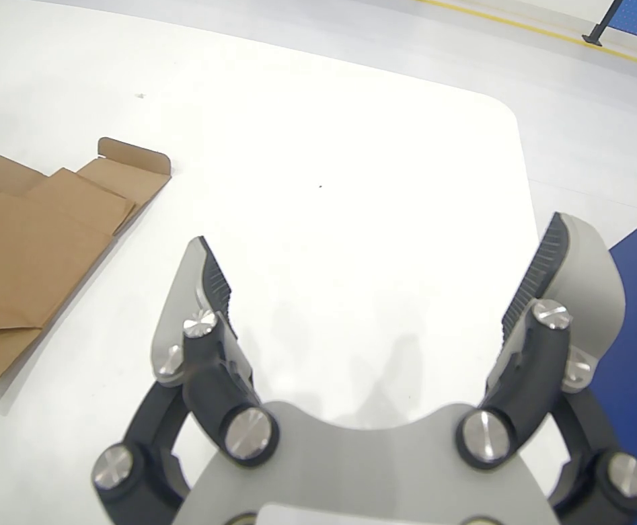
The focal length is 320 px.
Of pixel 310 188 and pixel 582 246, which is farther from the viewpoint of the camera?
pixel 310 188

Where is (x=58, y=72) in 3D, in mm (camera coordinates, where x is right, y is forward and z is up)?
(-329, 401, 236)

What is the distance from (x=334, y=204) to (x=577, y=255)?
243 mm

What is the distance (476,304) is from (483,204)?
0.117 metres

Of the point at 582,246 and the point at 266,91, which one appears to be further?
the point at 266,91

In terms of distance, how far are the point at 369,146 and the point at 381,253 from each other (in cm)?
14.2

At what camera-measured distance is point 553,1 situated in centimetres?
193.4

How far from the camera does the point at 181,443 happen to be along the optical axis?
21.5 centimetres

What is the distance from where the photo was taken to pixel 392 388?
23.2cm

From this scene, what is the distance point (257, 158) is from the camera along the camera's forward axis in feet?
1.111

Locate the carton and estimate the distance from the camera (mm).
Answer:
(25,240), 260 mm

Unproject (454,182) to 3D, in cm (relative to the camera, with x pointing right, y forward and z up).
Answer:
(15.3, 33.1, 8.7)

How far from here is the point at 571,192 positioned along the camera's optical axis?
1.281 meters

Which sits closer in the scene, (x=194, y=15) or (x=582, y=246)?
(x=582, y=246)

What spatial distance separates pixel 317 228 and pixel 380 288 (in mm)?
79

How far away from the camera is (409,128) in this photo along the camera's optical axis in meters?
0.373

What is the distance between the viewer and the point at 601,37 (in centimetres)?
197.1

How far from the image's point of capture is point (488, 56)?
1.828m
